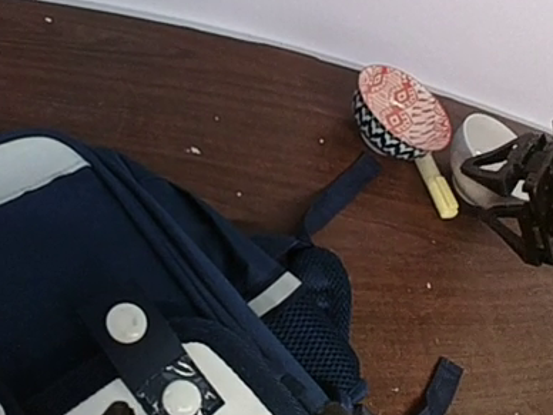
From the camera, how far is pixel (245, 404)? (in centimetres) Looks like 17 centimetres.
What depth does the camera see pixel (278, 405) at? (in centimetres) Roughly 17 centimetres from the viewpoint.
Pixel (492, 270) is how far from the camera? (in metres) 0.49 metres from the camera.
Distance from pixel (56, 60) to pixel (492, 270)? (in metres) It comes to 0.50 metres.
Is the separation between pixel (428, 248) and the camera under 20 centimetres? no
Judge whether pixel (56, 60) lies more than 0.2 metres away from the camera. yes
